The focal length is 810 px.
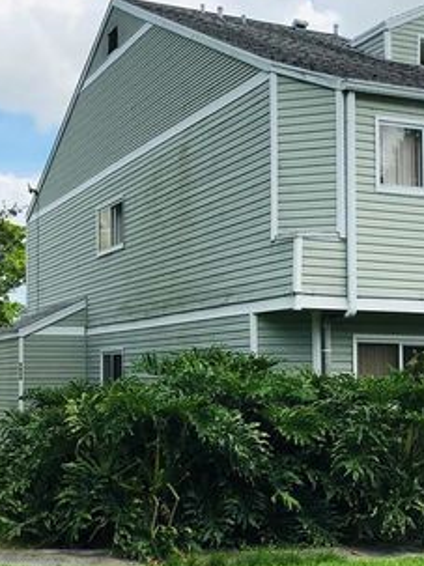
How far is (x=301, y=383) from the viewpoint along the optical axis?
9.27 meters

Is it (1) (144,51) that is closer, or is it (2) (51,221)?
(1) (144,51)

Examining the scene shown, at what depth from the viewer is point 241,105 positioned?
43.2ft

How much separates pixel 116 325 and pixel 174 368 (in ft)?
25.7

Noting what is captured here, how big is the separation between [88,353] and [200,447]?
10305 mm

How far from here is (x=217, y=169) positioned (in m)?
13.8

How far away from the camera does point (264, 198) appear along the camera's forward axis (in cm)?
1231

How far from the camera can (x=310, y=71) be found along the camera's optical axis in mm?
12202

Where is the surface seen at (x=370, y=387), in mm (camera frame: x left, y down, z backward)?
(-1781, 1177, -9084)

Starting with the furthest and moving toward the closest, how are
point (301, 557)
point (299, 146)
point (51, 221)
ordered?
point (51, 221) > point (299, 146) > point (301, 557)

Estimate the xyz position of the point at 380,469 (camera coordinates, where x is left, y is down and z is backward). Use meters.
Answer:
(-1.78, 1.98, -8.52)

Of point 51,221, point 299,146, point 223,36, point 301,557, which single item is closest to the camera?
point 301,557

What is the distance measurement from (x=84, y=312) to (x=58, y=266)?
2838mm

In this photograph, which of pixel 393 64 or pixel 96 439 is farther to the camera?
pixel 393 64

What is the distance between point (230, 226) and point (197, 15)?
6576 millimetres

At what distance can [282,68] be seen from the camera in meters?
12.2

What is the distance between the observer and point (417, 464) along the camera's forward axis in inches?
343

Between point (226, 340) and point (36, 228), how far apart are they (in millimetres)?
11413

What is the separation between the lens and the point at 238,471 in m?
8.18

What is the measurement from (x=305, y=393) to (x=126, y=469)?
2.17m

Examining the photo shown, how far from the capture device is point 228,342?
12857mm

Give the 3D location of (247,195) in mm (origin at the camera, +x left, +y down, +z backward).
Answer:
(-552, -1361, -12813)
